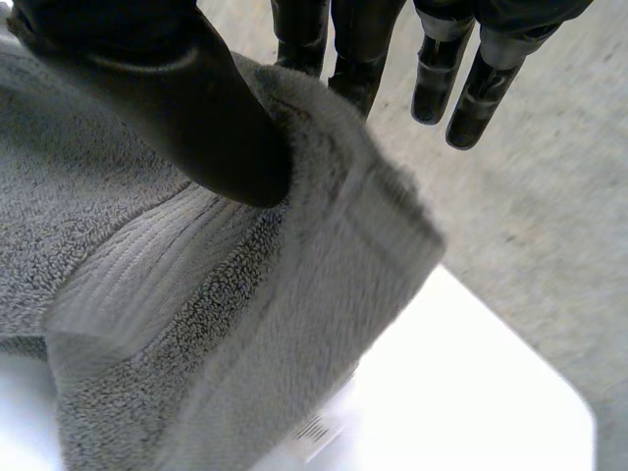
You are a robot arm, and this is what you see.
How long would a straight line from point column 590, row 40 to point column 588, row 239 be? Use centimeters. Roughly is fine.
27 cm

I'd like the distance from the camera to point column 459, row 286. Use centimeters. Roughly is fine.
63 cm

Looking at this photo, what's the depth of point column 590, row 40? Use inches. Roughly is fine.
20 in

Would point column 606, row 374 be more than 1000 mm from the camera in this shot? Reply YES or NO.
NO

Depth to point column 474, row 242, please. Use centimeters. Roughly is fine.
63 cm

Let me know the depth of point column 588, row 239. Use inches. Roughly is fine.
21 in

